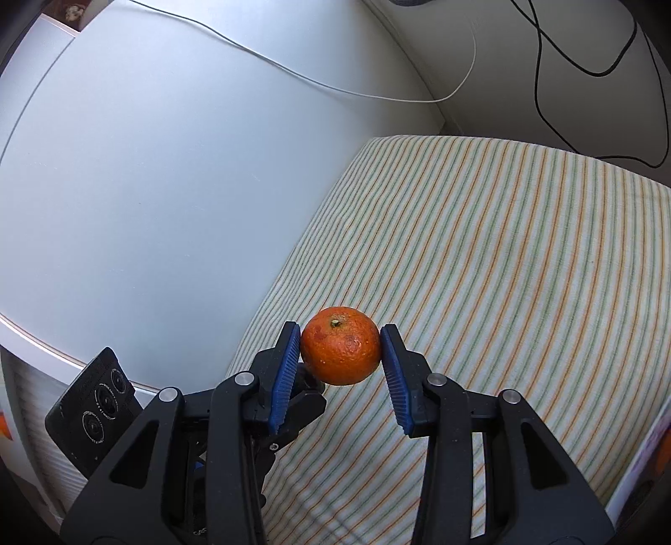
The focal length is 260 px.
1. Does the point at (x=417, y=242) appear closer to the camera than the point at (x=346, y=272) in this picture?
yep
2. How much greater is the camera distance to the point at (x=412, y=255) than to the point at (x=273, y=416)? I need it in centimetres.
Around 11.8 centimetres deeper.
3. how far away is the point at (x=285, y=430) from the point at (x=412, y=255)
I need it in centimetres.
Around 14.0 centimetres, point to point.
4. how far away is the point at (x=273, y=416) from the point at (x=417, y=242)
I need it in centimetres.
About 15.5 centimetres apart.
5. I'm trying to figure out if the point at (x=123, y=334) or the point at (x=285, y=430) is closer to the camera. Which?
the point at (x=285, y=430)
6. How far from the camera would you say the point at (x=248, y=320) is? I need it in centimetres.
28.5 centimetres, roughly.
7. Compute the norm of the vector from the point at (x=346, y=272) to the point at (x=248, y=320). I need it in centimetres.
roughly 14.4 centimetres
